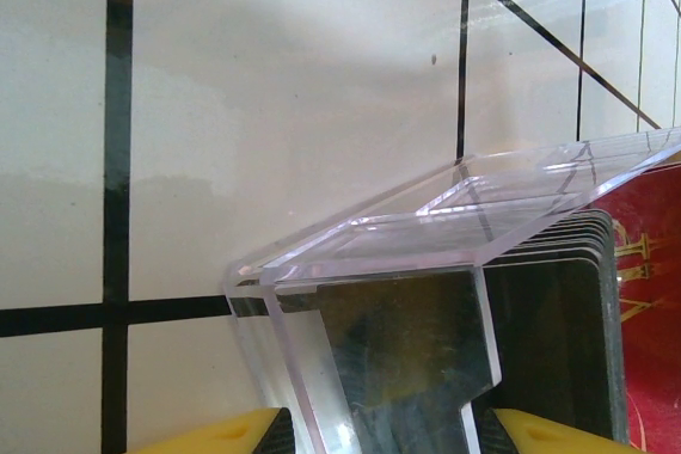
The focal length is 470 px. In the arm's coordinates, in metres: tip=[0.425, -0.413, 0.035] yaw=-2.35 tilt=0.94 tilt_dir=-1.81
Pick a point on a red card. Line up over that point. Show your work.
Red card: at (660, 304)
Going straight down, the gripper lands at: (326, 410)
Error right in the image ≈ 0.052 m
Error up in the image ≈ 0.023 m
Image right, in the arm's axes = (cos(yaw), sin(yaw)) = (cos(-2.35), sin(-2.35)) = (-0.703, -0.711)
Image up, in the arm's axes = (-sin(yaw), cos(yaw)) = (0.711, -0.703)
Move = error right * image right + error up * image up = 0.052 * (-0.703, -0.711) + 0.023 * (0.711, -0.703) = (-0.020, -0.053) m
Target = tip + move = (0.425, -0.413) + (-0.020, -0.053) = (0.405, -0.466) m
Distance to move = sqrt((-0.020)^2 + (-0.053)^2) = 0.057 m
Already lined up (within 0.02 m)? 0.057 >= 0.02, so no
